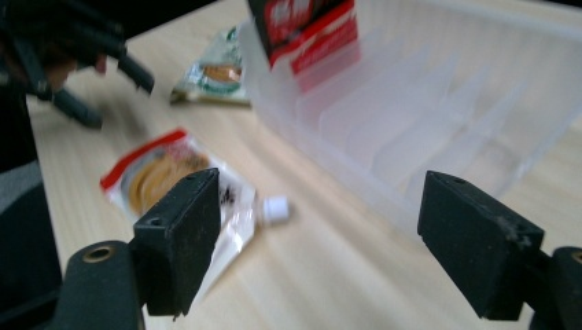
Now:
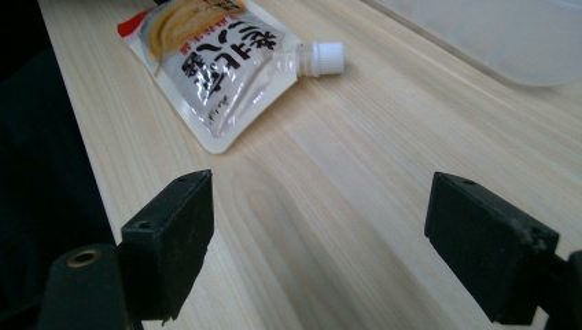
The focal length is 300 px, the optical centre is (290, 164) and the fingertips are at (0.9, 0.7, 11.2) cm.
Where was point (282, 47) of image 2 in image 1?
[240, 199]
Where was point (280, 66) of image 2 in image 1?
[239, 221]
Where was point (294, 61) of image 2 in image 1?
[251, 212]
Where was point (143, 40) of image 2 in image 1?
[124, 195]
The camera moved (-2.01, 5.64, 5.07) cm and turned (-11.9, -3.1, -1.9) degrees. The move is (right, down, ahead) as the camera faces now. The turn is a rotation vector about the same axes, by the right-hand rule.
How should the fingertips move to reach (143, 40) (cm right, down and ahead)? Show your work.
Same point in image 1: (124, 195)
Lens distortion: small
Without the rotation = (124, 195) rotated by (11.9, 3.1, 1.9) degrees = (144, 127)
Disparity in y = 127 - 40 = 87 px
Pixels from centre = 127 - 164 = -37 px
Depth = (focal length * move down - pixels from centre * move ahead) / disparity = (300 * 5.64 - (-37) * 5.07) / 87 = (1692 - (-187.59)) / 87 = 1879.59 / 87 = 21.6 cm
Right of the camera = (x - centre x) * depth / focal length = (143 - 290) * 21.6 / 300 = -10.6 cm
Down from the camera = (y - centre y) * depth / focal length = (40 - 164) * 21.6 / 300 = -8.9 cm
Offset = (right, down, depth) - fingertips = (-10.6, -8.9, 21.6) - (0.9, 0.7, 11.2) = (-11.5, -9.6, 10.4) cm
If I closed now, would that point be between the fingertips? no
